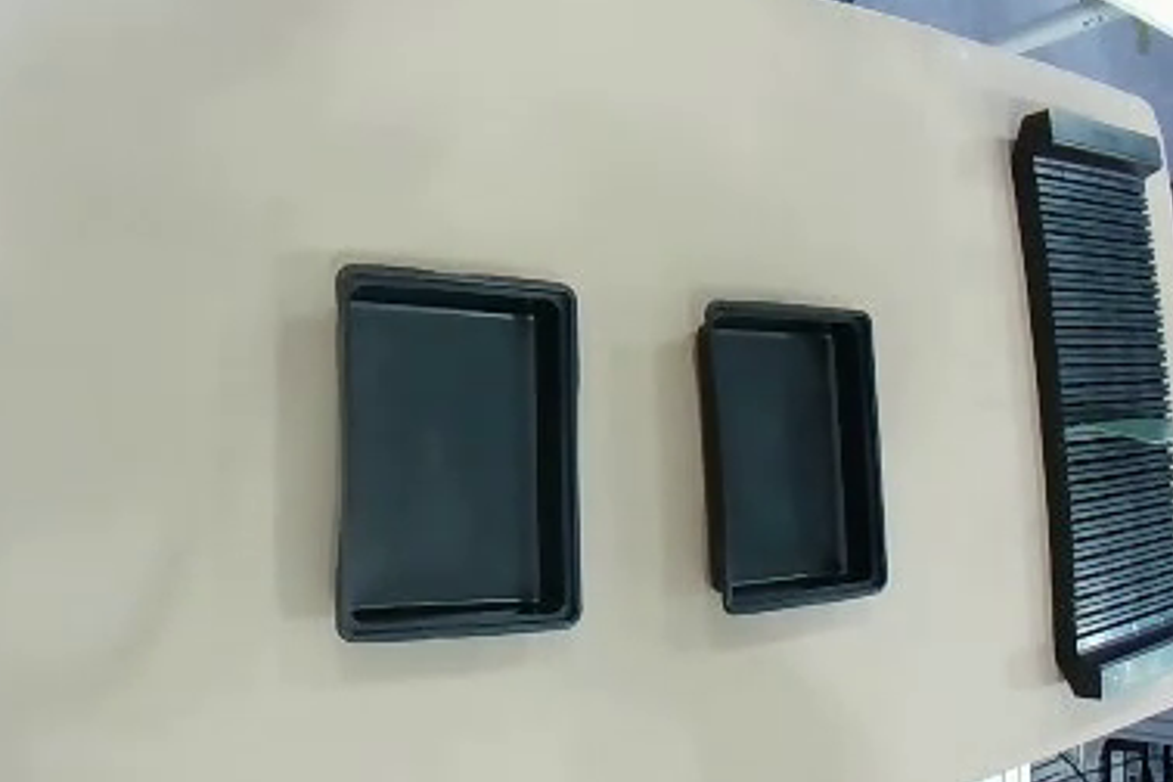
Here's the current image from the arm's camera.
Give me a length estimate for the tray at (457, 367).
18.8 cm
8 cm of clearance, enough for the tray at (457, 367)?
No
